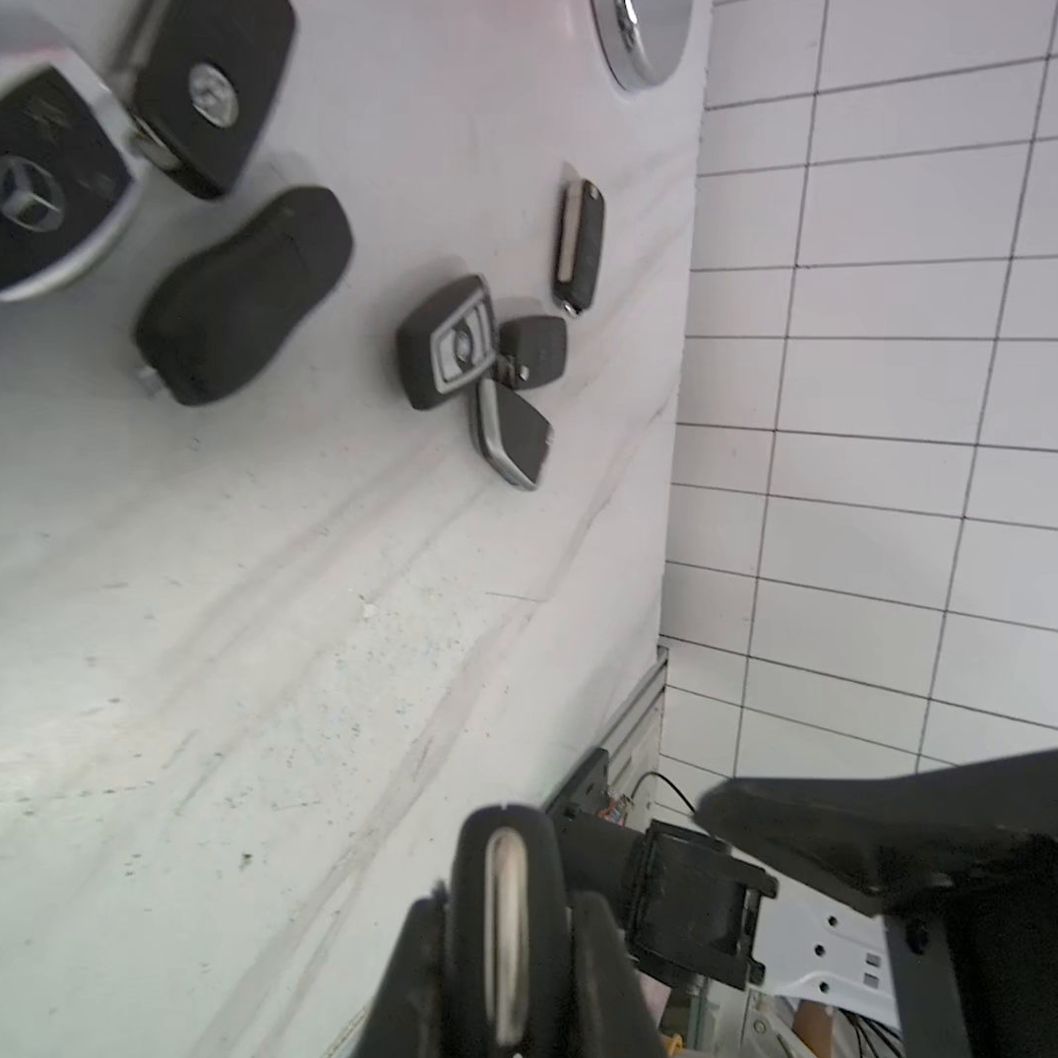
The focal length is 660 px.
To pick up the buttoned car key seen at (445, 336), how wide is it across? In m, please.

roughly 0.040 m

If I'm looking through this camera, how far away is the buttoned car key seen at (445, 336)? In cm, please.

That's 26.9 cm.

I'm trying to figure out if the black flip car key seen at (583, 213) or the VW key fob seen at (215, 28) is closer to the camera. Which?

Pretty sure it's the VW key fob.

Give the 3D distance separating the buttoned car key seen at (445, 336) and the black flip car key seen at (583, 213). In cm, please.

It's about 16.3 cm.

